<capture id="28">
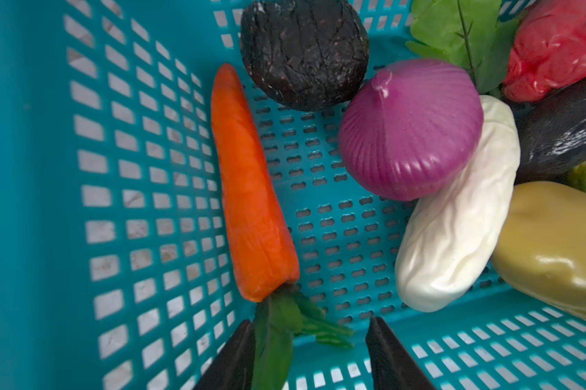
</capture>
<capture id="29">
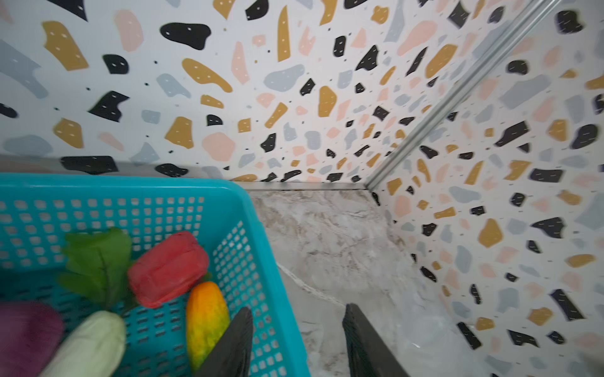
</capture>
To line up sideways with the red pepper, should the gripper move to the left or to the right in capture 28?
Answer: right
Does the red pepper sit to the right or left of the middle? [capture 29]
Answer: left
